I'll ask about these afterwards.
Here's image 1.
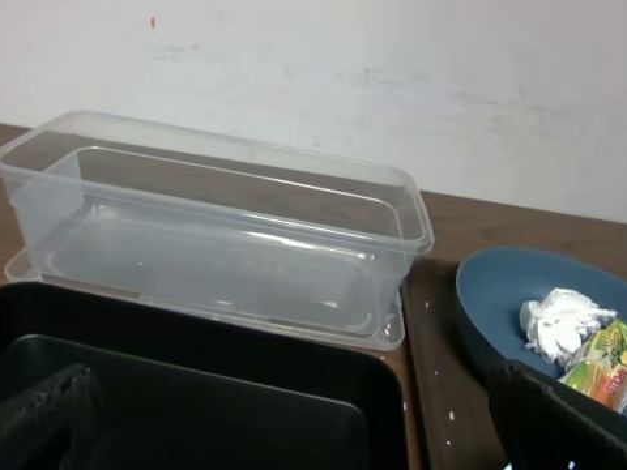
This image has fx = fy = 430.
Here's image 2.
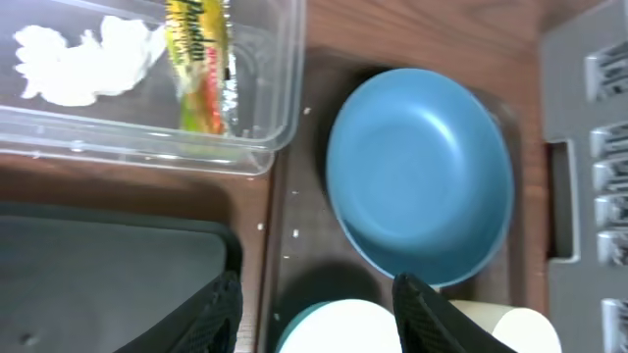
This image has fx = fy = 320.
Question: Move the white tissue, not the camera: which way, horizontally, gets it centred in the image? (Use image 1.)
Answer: Left.

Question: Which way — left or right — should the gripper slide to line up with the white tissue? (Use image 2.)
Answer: Left.

